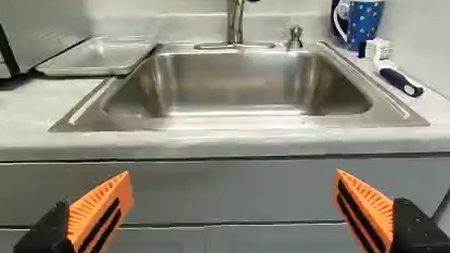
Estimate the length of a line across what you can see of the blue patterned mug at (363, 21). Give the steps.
Physical span ≈ 8.6 cm
Opposite edges: (349, 12), (376, 30)
Span in pixels = sqrt((376 - 349)^2 + (30 - 12)^2) = 32 px
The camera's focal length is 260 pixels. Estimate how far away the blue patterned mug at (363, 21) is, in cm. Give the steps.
Distance = focal length * physical span / span in pixels = 260 * 8.6 / 32 = 69.9 cm
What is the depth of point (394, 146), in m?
0.38
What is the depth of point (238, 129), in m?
0.40
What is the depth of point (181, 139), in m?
0.38
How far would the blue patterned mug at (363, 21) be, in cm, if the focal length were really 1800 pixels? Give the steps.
Distance = focal length * physical span / span in pixels = 1800 * 8.6 / 32 = 483.8 cm
